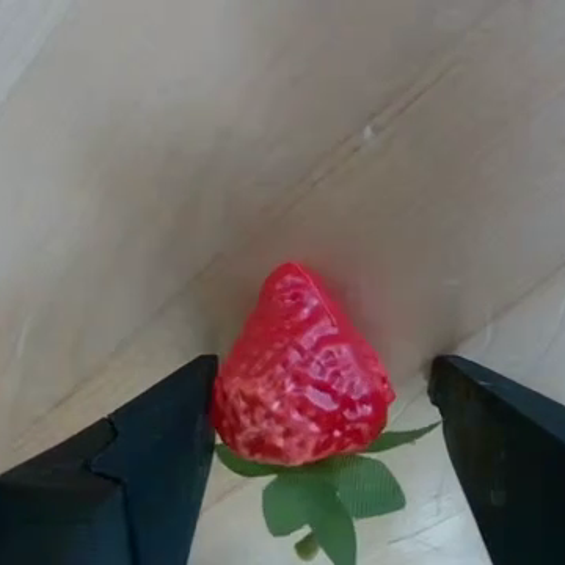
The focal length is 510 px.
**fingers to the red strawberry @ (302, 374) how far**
2.4 cm.

